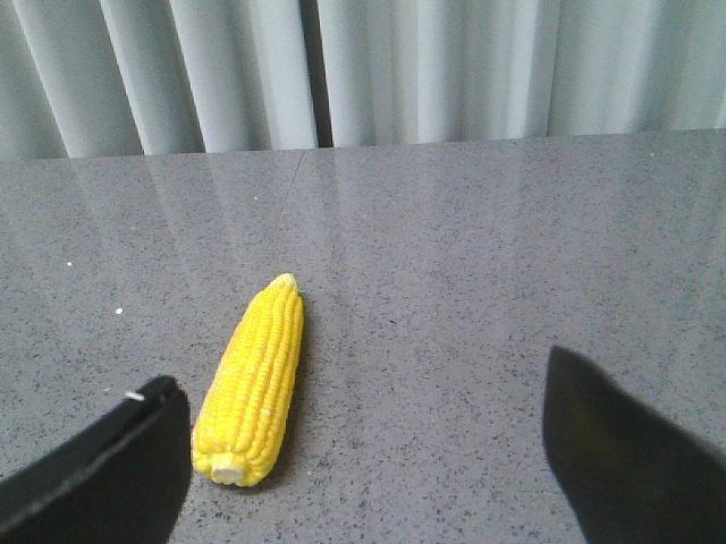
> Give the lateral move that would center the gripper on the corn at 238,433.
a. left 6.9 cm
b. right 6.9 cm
a
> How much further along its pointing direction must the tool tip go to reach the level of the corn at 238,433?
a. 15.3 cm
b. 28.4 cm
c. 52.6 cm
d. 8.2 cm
a
